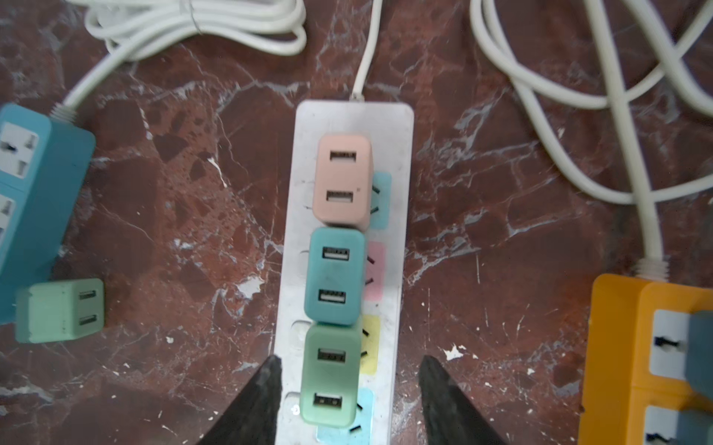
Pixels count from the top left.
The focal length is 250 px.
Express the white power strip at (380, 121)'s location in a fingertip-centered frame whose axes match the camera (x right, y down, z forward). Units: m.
(0.022, -0.112, 0.068)

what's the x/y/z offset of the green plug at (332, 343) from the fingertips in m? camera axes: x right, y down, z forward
(-0.005, 0.000, 0.019)

